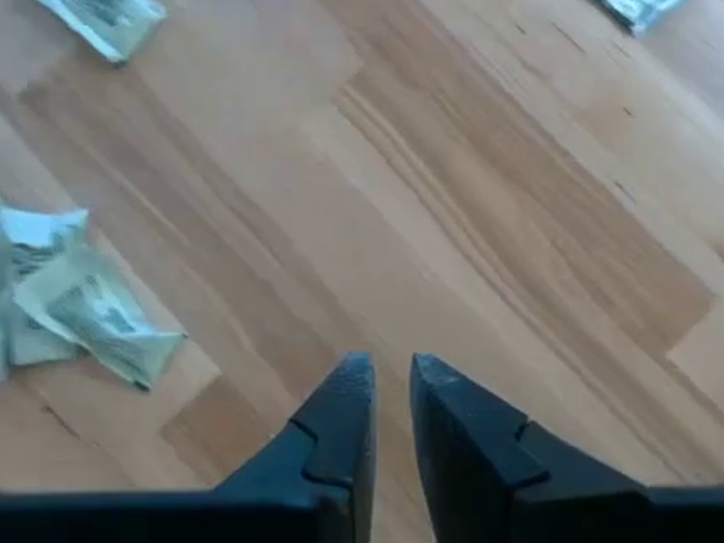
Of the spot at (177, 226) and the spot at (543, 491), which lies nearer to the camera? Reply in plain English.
the spot at (543, 491)

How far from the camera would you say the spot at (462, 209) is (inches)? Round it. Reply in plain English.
The depth is 9 in.

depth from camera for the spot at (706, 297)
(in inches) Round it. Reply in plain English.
9 in.

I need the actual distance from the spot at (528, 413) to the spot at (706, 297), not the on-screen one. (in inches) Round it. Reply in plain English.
Around 3 in, point to point.

